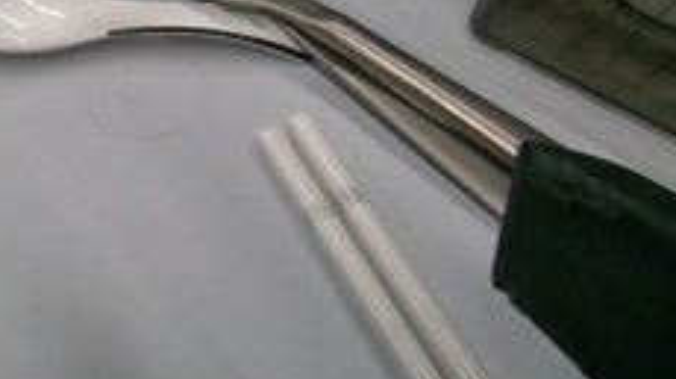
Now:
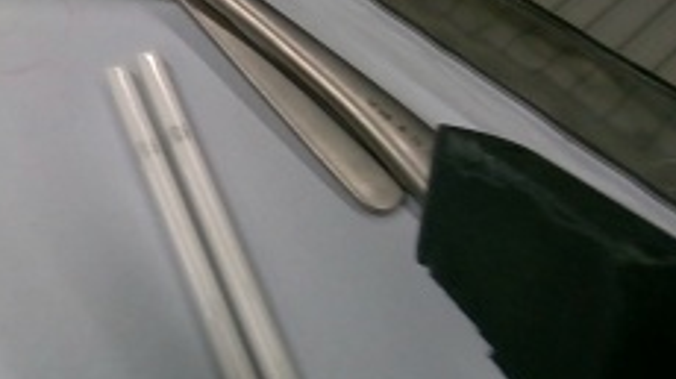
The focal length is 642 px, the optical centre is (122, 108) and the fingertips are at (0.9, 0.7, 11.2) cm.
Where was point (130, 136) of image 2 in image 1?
[297, 200]
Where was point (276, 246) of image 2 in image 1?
[481, 313]
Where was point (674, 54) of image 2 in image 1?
out of view
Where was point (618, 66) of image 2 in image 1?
out of view
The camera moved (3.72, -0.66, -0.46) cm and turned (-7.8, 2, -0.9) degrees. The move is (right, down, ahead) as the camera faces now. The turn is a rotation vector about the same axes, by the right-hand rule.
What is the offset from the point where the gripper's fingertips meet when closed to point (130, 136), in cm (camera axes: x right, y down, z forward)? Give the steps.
In image 1: (297, 200)
Lens distortion: small
Corrected for the turn = (297, 200) rotated by (7.8, -2, 0.9) degrees = (271, 114)
Disparity in x = 271 - 130 = 141 px
Pixels from centre = 271 - 122 = 149 px
Depth = (focal length * move right - pixels from centre * move ahead) / disparity = (642 * 3.72 - 149 * (-0.46)) / 141 = (2388.24 - (-68.54)) / 141 = 2456.78 / 141 = 17.4 cm
Right of the camera = (x - centre x) * depth / focal length = (130 - 122) * 17.4 / 642 = 0.2 cm
Down from the camera = (y - centre y) * depth / focal length = (136 - 108) * 17.4 / 642 = 0.8 cm
From the fingertips = (right, down, depth) - fingertips = (0.2, 0.8, 17.4) - (0.9, 0.7, 11.2) = (-0.7, 0.1, 6.2) cm
If I closed now, would that point be between the fingertips? no
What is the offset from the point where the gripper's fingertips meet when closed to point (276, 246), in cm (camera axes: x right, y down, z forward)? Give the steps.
In image 1: (481, 313)
Lens distortion: small
Corrected for the turn = (481, 313) rotated by (7.8, -2, 0.9) degrees = (438, 222)
Disparity in x = 438 - 276 = 162 px
Pixels from centre = 438 - 122 = 316 px
Depth = (focal length * move right - pixels from centre * move ahead) / disparity = (642 * 3.72 - 316 * (-0.46)) / 162 = (2388.24 - (-145.36)) / 162 = 2533.6 / 162 = 15.6 cm
Right of the camera = (x - centre x) * depth / focal length = (276 - 122) * 15.6 / 642 = 3.7 cm
Down from the camera = (y - centre y) * depth / focal length = (246 - 108) * 15.6 / 642 = 3.4 cm
From the fingertips = (right, down, depth) - fingertips = (3.7, 3.4, 15.6) - (0.9, 0.7, 11.2) = (2.8, 2.7, 4.4) cm
If I closed now, would that point be between the fingertips? no
